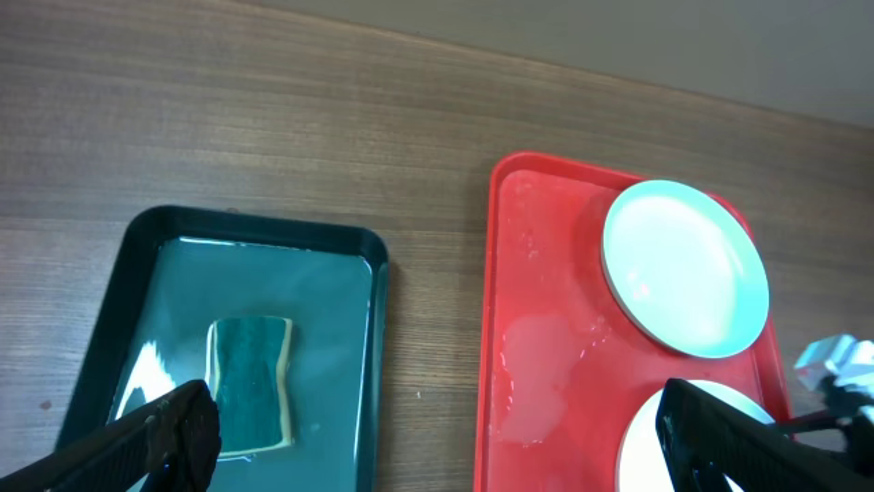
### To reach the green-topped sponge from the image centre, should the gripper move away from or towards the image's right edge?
away from

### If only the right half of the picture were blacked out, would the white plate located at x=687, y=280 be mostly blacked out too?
yes

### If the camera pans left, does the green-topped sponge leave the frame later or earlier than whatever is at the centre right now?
later

